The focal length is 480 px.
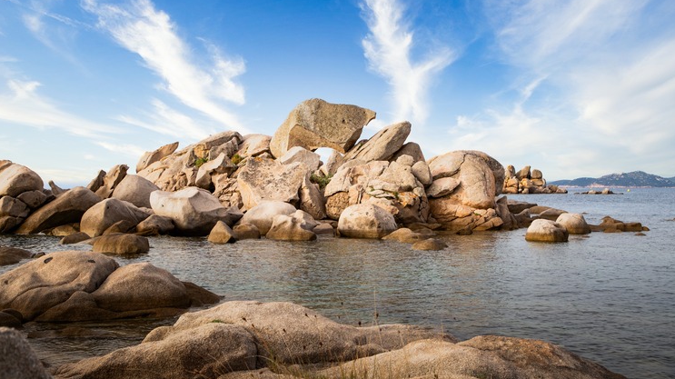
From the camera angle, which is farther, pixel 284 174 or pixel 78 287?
pixel 284 174

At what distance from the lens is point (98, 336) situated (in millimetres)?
9493

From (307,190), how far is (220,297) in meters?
22.7

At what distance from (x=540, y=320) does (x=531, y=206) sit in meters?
45.2

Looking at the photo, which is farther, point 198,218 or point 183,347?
point 198,218

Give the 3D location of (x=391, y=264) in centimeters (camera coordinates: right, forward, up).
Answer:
(208, 1865, -289)

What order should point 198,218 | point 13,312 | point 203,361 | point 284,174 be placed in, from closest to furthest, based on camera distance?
1. point 203,361
2. point 13,312
3. point 198,218
4. point 284,174

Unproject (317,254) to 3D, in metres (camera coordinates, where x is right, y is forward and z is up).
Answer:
(-0.88, 21.12, -2.88)

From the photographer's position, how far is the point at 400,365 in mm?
5484

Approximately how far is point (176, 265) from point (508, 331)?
40.4ft

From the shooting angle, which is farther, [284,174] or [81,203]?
[284,174]

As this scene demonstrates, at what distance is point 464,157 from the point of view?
3689cm

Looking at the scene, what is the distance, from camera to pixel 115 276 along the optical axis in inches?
454

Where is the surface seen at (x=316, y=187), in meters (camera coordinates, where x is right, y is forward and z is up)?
(-1.60, 36.75, 0.14)

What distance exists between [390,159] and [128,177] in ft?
70.6

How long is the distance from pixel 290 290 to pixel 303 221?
13.9m

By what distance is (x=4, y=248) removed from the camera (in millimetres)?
17789

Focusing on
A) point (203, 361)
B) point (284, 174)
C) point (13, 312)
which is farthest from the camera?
point (284, 174)

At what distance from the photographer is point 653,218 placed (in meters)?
44.7

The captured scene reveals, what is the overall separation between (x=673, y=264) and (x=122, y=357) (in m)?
20.3

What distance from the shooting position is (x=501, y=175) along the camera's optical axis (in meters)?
43.0

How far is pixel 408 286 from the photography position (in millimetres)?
14513

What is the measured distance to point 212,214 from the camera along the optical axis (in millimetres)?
28596
